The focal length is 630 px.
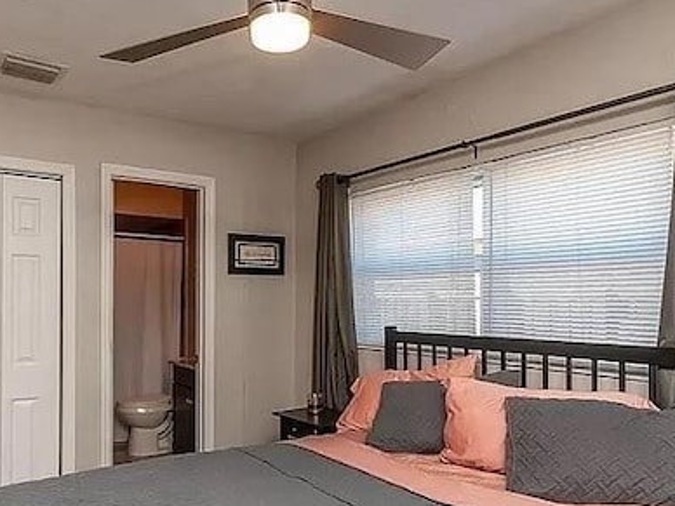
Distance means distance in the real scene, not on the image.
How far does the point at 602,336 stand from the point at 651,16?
47.9 inches

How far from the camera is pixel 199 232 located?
4013 millimetres

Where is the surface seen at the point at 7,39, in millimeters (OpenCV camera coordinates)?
(-1422, -921, 2658)

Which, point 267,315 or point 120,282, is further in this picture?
point 120,282

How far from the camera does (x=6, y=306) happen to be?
10.5 ft

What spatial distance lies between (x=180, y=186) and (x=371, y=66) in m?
1.46

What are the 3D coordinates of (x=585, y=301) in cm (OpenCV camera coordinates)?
(101, 21, 271)

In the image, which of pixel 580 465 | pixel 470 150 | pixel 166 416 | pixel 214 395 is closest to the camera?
pixel 580 465

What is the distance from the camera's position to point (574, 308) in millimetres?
2753

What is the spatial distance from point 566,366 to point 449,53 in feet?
4.83

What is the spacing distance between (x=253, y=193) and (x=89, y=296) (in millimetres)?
1294

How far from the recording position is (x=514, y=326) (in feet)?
9.85

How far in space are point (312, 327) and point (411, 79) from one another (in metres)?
1.71

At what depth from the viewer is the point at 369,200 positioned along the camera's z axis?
3843 millimetres

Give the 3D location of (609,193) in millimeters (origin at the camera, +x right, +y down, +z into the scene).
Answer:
(1069, -226, 2657)

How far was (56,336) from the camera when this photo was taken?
3372 mm

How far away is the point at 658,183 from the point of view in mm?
2497

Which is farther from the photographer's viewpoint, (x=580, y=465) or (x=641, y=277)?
(x=641, y=277)

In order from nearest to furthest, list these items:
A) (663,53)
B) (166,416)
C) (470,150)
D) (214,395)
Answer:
(663,53)
(470,150)
(214,395)
(166,416)

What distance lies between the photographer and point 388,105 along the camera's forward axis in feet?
12.2

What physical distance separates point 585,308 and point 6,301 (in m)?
2.84

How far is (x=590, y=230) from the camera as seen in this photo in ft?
8.89
